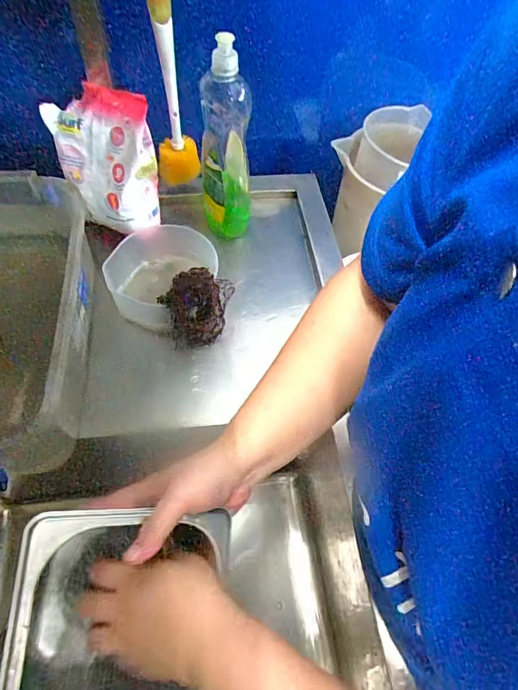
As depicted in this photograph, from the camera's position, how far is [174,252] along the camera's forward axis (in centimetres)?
64.9

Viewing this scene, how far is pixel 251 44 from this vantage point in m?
0.51

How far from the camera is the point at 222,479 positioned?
34.9cm

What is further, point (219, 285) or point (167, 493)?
point (219, 285)

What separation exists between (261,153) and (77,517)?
0.67m

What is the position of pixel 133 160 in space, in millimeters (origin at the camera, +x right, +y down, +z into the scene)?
(-175, -257, 586)

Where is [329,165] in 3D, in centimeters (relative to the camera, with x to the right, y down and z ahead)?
(13.2, -33.8, 79.6)

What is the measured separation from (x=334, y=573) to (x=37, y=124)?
79.9 cm

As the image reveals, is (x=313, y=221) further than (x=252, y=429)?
Yes

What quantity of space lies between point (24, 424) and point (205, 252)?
41.2 centimetres

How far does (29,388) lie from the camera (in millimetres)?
686

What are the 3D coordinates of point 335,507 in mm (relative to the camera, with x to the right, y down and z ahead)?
(130, 278, 724)

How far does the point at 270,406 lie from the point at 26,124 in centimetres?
51.2

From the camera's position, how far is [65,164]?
603mm

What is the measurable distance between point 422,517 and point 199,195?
2.154ft

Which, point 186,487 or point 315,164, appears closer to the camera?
point 186,487

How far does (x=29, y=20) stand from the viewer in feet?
1.60

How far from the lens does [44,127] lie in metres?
0.57

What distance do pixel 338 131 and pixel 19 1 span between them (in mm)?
487

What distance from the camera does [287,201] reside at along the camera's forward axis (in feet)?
2.57

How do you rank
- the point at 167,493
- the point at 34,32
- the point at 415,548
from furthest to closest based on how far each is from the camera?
the point at 34,32 > the point at 167,493 > the point at 415,548

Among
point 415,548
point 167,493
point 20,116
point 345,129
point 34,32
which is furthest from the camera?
point 345,129

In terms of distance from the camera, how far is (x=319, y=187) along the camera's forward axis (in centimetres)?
82.3
